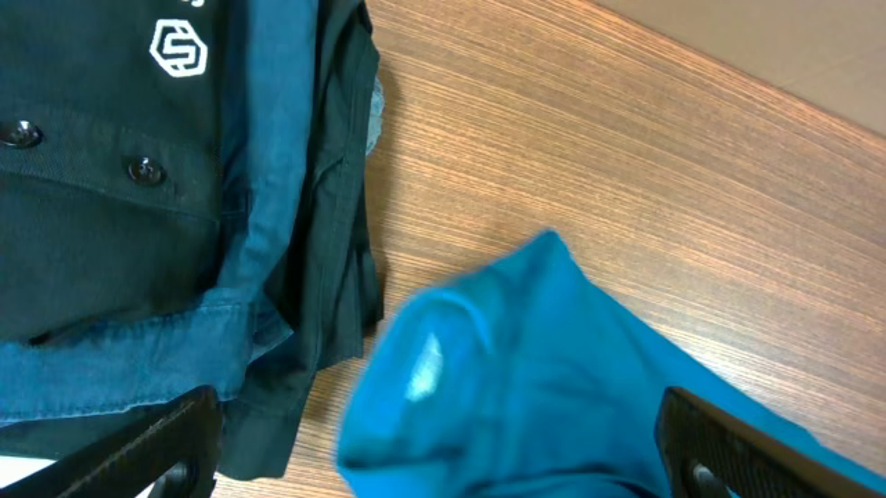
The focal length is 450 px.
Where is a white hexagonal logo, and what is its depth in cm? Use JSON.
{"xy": [179, 50], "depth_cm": 18.8}
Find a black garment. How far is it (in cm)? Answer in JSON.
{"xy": [83, 152], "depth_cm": 16.4}
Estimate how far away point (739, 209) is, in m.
0.370
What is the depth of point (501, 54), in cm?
33.9
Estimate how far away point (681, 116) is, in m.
0.366
